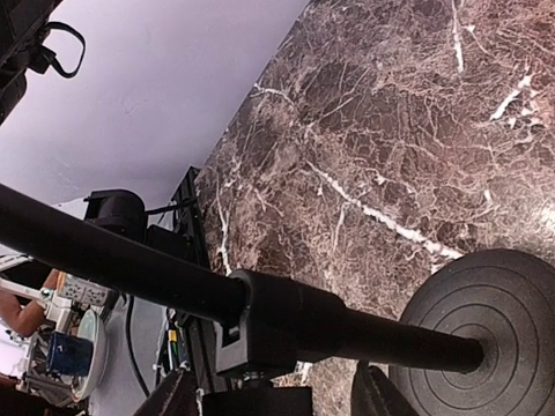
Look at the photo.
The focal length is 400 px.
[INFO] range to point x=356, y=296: 26.7 cm.
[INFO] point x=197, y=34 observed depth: 56.5 cm.
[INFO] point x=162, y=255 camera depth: 8.1 cm.
